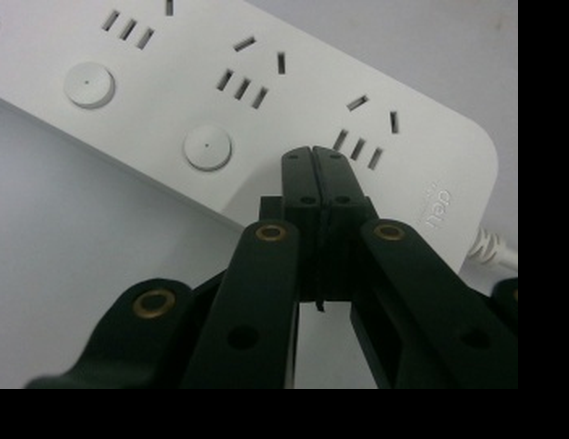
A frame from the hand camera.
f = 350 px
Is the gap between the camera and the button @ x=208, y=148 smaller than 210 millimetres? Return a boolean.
true
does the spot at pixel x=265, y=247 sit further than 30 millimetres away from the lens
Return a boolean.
true
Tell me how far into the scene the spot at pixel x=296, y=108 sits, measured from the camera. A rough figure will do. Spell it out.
one hundred thirteen millimetres
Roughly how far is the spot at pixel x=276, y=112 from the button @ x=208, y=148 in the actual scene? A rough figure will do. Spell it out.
twenty-four millimetres
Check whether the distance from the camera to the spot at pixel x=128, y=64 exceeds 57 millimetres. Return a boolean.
true
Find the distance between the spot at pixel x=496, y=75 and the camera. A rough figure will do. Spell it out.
one hundred forty-eight millimetres
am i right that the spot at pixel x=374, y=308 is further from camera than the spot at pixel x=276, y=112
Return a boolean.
false
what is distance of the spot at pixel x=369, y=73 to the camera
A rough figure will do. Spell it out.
one hundred fifteen millimetres
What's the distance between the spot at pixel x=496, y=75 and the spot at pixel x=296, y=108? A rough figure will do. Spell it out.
one hundred three millimetres
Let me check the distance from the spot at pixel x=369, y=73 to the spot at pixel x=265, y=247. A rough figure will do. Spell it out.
seventy-six millimetres
